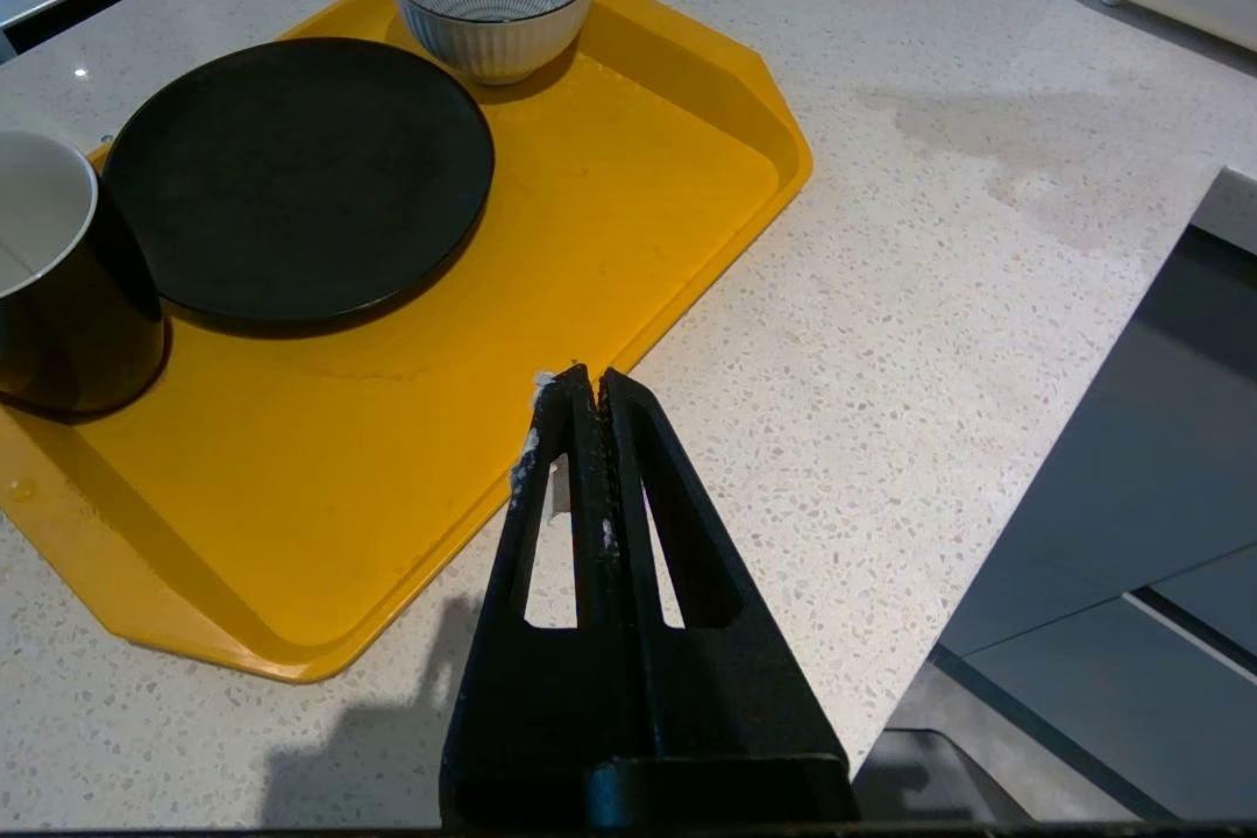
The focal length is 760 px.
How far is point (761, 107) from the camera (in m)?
0.421
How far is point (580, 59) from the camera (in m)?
0.469
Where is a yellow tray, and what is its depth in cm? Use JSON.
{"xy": [361, 513], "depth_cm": 32.7}
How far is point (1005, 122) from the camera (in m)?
0.451
